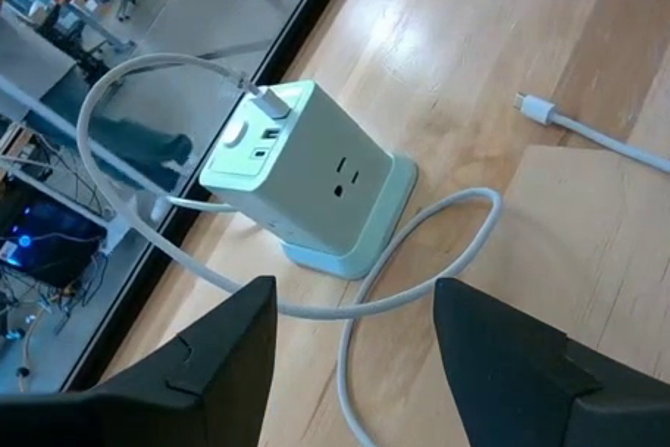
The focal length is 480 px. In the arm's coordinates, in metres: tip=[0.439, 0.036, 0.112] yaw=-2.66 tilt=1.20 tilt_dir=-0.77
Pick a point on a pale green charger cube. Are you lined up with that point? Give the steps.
Pale green charger cube: at (312, 174)
Going straight down, the gripper lands at: (538, 429)
Offset right in the image ≈ -0.052 m
Offset up in the image ≈ 0.115 m
Image right, in the arm's axes = (cos(yaw), sin(yaw)) = (cos(-2.66), sin(-2.66)) = (-0.886, -0.463)
Image up, in the arm's axes = (-sin(yaw), cos(yaw)) = (0.463, -0.886)
Move = offset right · image right + offset up · image up = -0.052 · (-0.886, -0.463) + 0.115 · (0.463, -0.886) = (0.099, -0.078) m
Goal = tip + move = (0.439, 0.036) + (0.099, -0.078) = (0.538, -0.042) m
Length of the move = √(0.099² + (-0.078)²) = 0.126 m
Lined up (within 0.02 m)? 0.126 ≥ 0.02, so no
